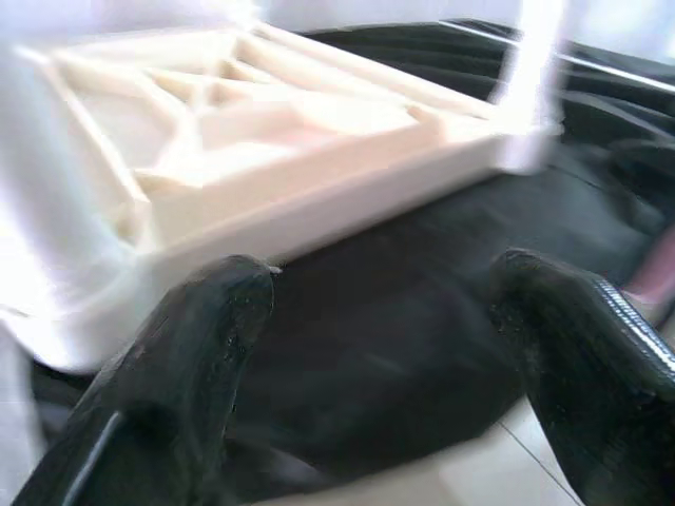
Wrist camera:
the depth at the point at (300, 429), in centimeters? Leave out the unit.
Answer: 18.7
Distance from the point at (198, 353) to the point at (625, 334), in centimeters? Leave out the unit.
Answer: 6.4
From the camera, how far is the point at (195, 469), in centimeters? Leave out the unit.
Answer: 6.3
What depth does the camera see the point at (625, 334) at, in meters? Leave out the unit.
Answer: 0.063
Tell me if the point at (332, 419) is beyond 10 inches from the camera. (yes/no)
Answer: No
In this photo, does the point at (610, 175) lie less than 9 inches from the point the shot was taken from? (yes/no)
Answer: No
